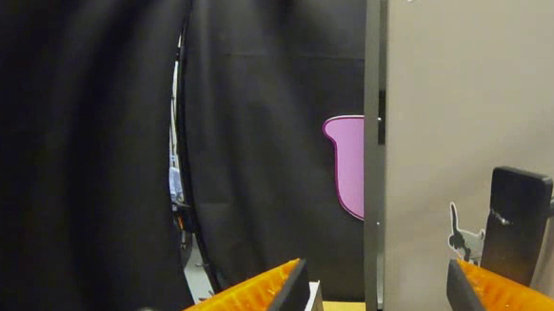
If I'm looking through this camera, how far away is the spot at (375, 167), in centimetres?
30.0 cm
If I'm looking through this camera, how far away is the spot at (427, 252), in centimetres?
22.1 cm
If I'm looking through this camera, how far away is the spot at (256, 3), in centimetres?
62.3 cm
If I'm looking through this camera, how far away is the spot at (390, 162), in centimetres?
28.4 cm
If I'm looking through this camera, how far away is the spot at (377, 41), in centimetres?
27.3 cm
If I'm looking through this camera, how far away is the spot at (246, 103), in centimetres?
68.0 cm
